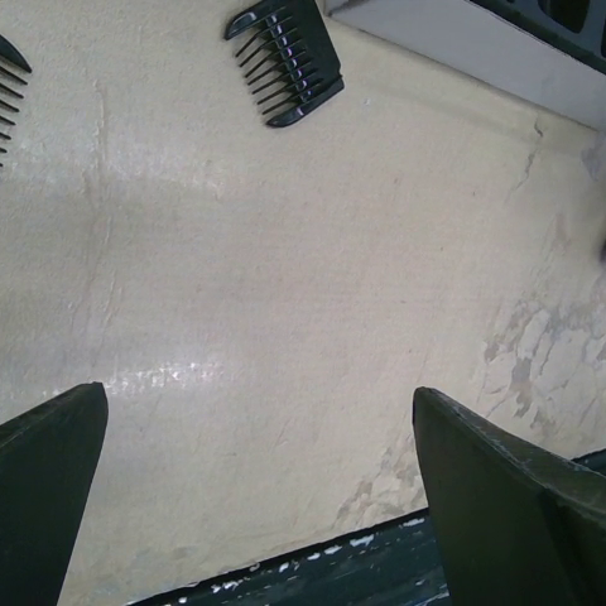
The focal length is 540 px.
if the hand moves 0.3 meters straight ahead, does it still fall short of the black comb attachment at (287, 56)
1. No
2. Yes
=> 1
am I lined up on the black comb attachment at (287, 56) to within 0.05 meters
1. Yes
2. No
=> 1
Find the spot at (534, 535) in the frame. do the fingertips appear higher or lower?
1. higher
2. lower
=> 1
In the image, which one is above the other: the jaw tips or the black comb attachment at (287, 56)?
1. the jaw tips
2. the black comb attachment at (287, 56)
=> 2
